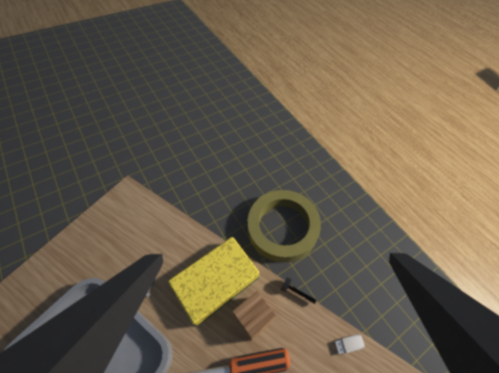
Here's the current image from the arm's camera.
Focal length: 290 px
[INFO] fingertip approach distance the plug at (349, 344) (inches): 7.2
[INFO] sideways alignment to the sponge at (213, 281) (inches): 3.1 left
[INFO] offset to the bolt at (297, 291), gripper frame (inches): 1.1 right, 7.4 down, 8.8 forward
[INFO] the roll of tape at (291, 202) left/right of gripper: right
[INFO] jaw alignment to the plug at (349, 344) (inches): 3.5 right, 9.1 down
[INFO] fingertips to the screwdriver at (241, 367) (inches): 10.9
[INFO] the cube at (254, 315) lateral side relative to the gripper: left
